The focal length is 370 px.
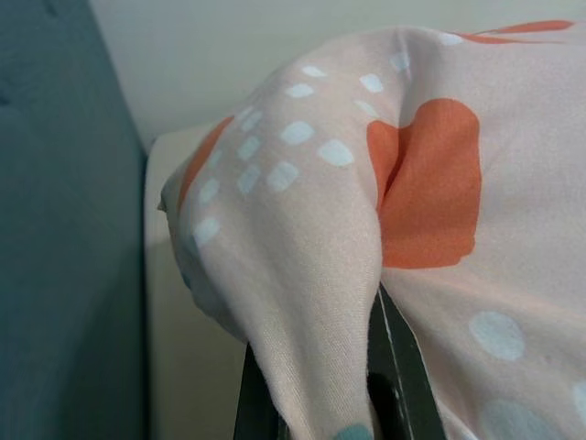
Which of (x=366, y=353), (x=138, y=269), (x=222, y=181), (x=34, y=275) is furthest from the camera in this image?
(x=138, y=269)

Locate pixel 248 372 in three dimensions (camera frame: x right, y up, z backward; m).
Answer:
(-0.008, -0.027, -0.066)

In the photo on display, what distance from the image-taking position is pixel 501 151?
0.104m

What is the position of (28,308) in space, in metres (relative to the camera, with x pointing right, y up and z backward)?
(-0.181, -0.063, -0.253)

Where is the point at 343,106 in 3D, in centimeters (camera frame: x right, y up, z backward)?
(1.4, 3.1, -10.7)

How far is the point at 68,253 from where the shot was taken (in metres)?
0.330

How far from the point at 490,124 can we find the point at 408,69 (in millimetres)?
34

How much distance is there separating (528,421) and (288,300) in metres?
0.049

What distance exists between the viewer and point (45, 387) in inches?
9.81

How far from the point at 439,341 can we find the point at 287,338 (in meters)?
0.035

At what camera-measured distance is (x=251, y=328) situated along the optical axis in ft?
0.219

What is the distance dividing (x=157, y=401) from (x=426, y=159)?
15.52 inches

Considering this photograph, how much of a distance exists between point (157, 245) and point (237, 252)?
0.496 meters

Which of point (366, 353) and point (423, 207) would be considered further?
point (423, 207)

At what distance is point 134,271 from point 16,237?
0.240 meters

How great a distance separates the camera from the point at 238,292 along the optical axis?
0.235 ft

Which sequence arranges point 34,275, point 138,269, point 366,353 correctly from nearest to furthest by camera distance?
point 366,353
point 34,275
point 138,269

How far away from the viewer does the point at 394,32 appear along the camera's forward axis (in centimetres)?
13.3

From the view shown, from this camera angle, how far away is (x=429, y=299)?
8.6cm

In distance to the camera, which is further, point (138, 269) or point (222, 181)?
point (138, 269)

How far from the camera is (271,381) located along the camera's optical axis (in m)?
0.062

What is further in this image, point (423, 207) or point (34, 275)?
point (34, 275)

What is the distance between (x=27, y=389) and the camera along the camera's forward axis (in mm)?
231
